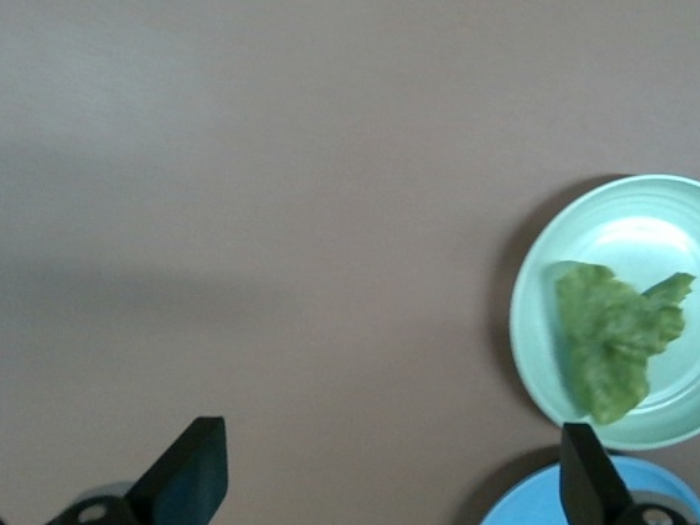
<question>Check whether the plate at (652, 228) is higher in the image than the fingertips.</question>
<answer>yes</answer>
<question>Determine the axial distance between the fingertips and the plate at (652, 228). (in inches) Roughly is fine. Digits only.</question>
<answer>10</answer>
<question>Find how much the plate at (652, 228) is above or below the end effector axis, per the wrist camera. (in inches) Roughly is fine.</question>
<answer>up by 2</answer>
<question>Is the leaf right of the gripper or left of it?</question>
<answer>right</answer>
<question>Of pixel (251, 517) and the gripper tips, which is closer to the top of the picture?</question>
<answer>the gripper tips</answer>
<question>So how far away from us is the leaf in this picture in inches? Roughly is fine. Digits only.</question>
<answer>16</answer>
